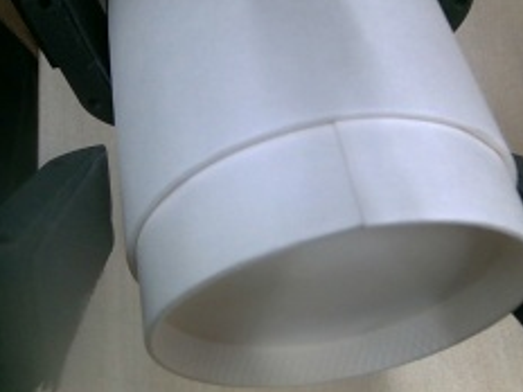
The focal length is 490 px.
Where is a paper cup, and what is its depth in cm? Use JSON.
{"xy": [296, 134], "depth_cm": 5.7}
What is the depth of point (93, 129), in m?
0.175
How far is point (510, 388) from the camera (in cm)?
14.1
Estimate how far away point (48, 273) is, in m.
0.066
